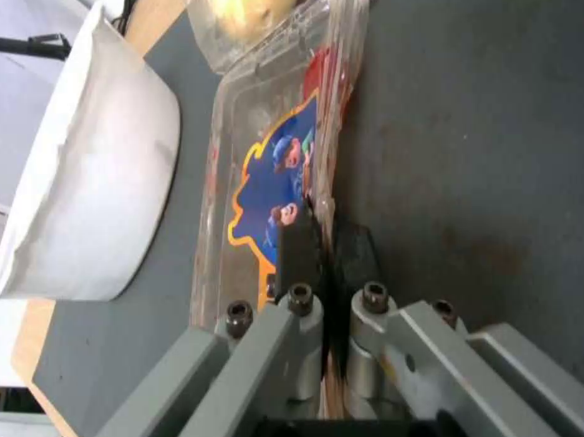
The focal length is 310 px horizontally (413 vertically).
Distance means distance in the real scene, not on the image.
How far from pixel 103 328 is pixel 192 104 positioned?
19.5 cm

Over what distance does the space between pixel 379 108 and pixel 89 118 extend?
0.206m

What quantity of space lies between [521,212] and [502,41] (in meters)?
0.054

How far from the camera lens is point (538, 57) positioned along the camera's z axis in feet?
0.364

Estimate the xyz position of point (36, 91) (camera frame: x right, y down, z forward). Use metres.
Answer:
(-0.866, -0.323, 1.029)

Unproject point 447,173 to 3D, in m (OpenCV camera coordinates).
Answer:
(0.062, -0.013, 0.123)

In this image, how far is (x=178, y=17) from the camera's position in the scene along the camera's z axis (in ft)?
1.313

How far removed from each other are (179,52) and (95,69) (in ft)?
0.483

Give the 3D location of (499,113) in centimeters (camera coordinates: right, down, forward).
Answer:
(7.8, -3.0, 11.5)

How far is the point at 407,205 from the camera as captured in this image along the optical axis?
130 mm

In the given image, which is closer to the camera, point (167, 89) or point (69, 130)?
point (69, 130)

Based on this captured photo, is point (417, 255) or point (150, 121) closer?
point (417, 255)

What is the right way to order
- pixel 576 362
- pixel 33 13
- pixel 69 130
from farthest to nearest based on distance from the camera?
1. pixel 33 13
2. pixel 69 130
3. pixel 576 362

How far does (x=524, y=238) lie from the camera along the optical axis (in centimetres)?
10.1

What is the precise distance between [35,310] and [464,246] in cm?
67.1

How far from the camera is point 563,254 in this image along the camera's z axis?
93 millimetres

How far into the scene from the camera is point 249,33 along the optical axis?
8.15 inches

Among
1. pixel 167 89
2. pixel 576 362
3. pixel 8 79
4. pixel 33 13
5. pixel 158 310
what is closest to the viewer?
pixel 576 362

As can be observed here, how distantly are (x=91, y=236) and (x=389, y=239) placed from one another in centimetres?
22.6

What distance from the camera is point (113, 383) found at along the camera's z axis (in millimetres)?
270

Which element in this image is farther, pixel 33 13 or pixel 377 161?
pixel 33 13

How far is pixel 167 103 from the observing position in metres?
0.302

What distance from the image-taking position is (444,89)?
5.19 inches
